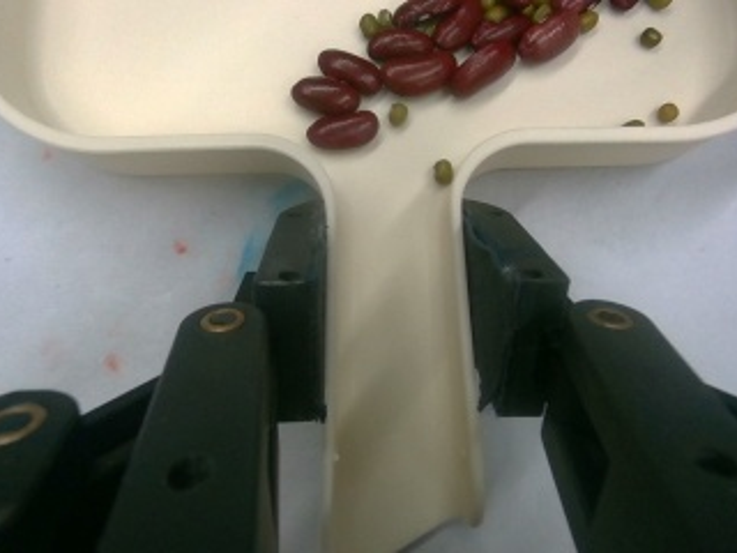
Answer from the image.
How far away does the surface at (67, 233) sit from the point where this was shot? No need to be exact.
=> approx. 12 cm
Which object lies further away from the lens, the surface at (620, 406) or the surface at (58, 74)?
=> the surface at (58, 74)
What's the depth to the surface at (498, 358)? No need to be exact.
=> approx. 7 cm
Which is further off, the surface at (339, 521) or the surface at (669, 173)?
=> the surface at (669, 173)
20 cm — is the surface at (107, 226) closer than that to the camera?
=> yep
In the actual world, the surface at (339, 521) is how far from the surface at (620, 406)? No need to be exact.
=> approx. 6 cm
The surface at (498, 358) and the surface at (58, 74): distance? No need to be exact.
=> approx. 11 cm
